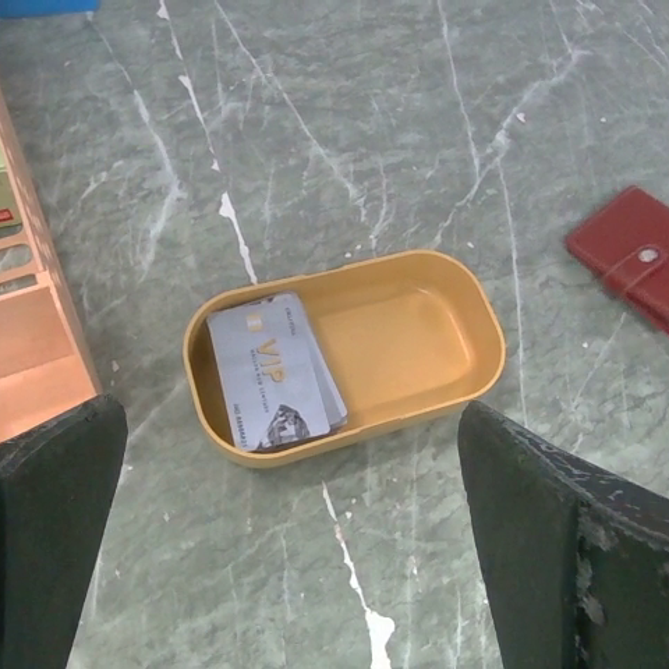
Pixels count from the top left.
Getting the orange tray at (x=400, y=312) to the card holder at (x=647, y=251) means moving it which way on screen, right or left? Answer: right
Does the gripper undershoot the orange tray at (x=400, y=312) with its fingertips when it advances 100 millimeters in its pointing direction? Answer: yes
